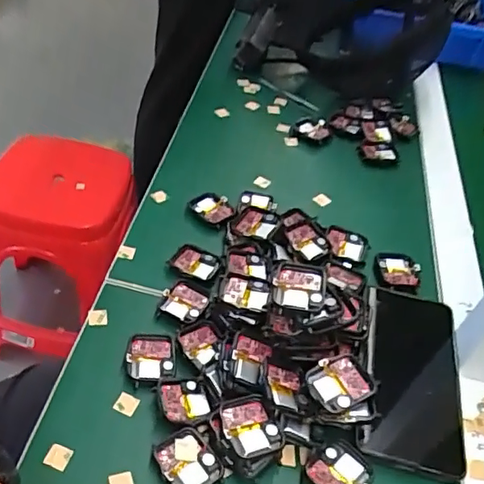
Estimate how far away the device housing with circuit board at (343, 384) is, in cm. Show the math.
Opposite edges: (319, 361), (357, 405)
Actual size ≈ 4.2 cm
Apparent size = √((357 - 319)² + (405 - 361)²) = 58 px
Focal length ≈ 530 px
Distance from the camera = focal length · actual size / apparent size = 530 · 4.2 / 58 = 38.4 cm
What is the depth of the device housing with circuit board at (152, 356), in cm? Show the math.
Opposite edges: (149, 334), (149, 384)
Actual size ≈ 3.9 cm
Apparent size = 384 - 334 = 50 px
Distance from the camera = focal length · actual size / apparent size = 530 · 3.9 / 50 = 41.3 cm
